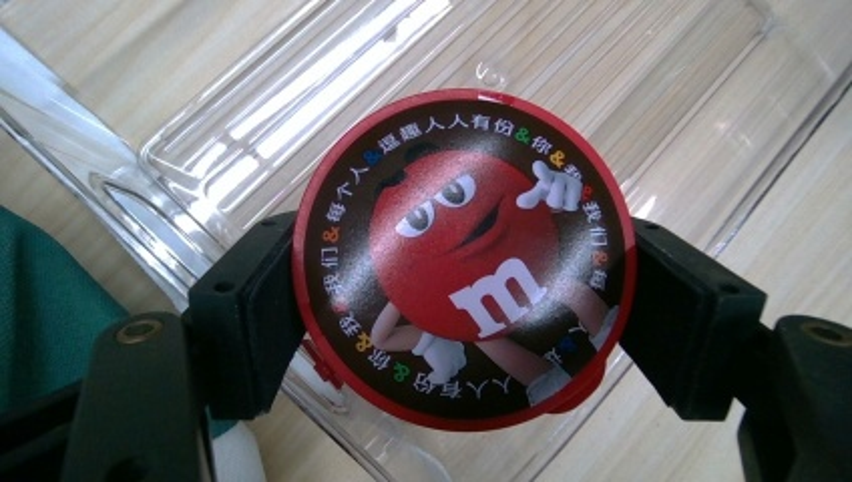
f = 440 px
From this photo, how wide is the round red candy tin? 58 millimetres.
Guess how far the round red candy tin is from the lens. 70 millimetres.
